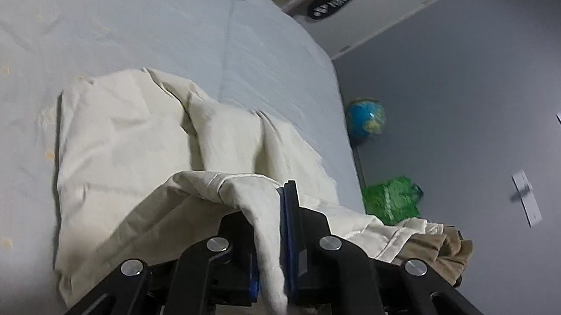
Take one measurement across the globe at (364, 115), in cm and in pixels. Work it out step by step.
True size ≈ 27.2 cm
Endpoints: (361, 98), (369, 137)
Size in the image = √((369 − 361)² + (137 − 98)²) = 40 px
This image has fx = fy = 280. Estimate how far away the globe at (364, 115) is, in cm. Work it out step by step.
Distance = focal length × true size / size in the image = 280 × 27.2 / 40 = 190.4 cm
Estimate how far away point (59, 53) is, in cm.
25.5
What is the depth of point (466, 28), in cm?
181.3
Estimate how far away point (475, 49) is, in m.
1.721
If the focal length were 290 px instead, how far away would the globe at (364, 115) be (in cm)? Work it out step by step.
Distance = focal length × true size / size in the image = 290 × 27.2 / 40 = 197.2 cm
